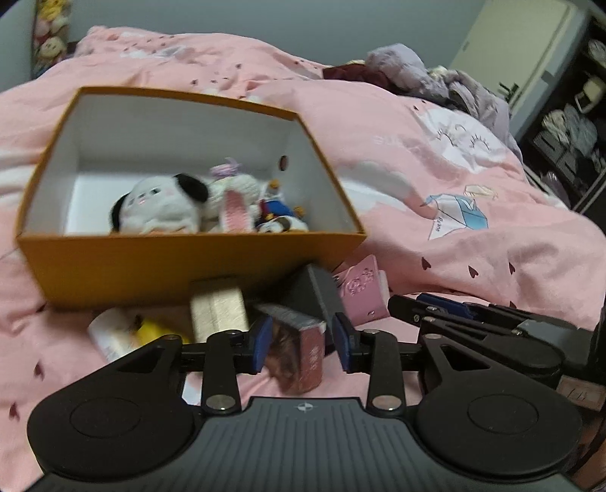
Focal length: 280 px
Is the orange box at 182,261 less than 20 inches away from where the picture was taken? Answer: Yes
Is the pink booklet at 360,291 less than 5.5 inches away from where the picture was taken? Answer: No
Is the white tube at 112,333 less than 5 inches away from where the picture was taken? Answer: No
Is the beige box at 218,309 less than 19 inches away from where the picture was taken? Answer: Yes
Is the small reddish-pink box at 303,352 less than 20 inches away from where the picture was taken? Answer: Yes
